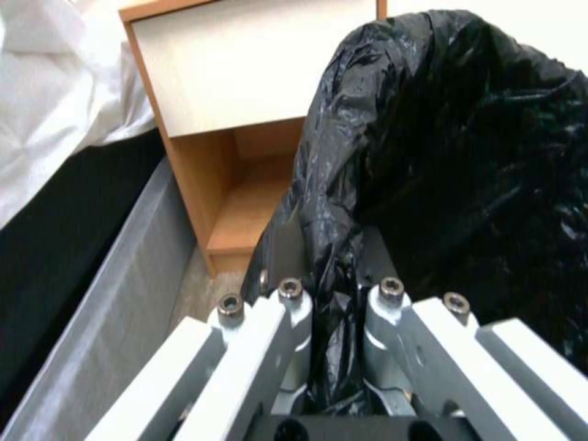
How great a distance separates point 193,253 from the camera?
73.8 centimetres

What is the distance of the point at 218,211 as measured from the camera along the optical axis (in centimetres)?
72.3

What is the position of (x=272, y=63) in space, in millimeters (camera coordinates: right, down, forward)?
(-30, -182, 455)

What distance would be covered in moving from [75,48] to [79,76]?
0.041 m

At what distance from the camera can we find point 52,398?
1.174 feet

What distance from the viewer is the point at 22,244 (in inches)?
14.23

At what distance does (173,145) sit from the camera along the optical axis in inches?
21.57

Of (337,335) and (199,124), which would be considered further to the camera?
(199,124)

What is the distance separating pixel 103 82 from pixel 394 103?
1.305 feet

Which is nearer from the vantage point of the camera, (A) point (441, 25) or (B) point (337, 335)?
(B) point (337, 335)

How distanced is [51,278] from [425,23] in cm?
48.7

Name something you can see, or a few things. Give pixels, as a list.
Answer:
- crinkled black bag (466, 159)

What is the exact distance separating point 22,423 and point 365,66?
17.87 inches

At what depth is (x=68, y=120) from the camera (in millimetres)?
367

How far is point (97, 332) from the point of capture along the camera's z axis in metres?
0.422

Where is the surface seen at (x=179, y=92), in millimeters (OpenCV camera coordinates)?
(-187, -162, 493)

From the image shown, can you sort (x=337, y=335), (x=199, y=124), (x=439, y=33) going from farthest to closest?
(x=199, y=124), (x=439, y=33), (x=337, y=335)

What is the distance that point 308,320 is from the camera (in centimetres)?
9.1
